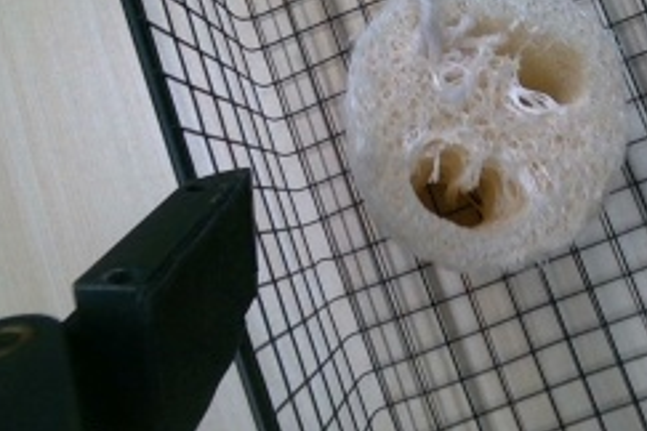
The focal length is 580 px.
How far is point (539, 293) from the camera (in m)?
0.194
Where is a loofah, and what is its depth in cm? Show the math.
Position in the image: (485, 99)
Endpoints: (347, 126), (624, 117)
Apparent size = sqrt((624 - 347)**2 + (126 - 117)**2) = 277 px
Physical size ~ 5.8 cm
Distance from the camera = focal length * physical size / apparent size = 580 * 5.8 / 277 = 12.1 cm
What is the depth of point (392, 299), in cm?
19.8
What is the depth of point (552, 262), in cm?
19.5
